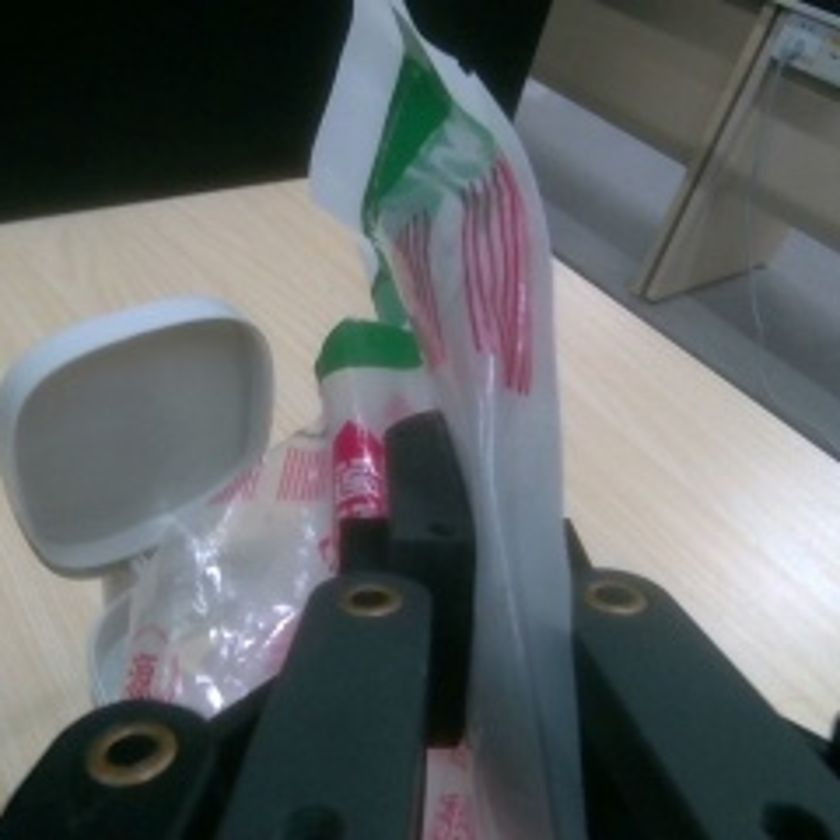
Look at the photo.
Prompt: Check whether the width of the lid seen at (131, 428) is under 10 cm.
Response: yes

